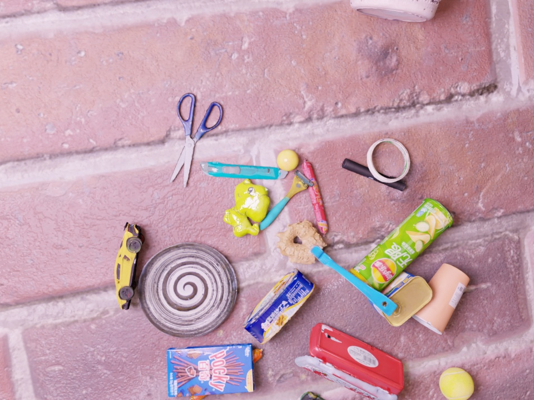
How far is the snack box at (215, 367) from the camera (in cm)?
93.8
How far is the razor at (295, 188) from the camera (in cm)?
95.4
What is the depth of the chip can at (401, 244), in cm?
97.6
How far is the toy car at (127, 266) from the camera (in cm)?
89.6
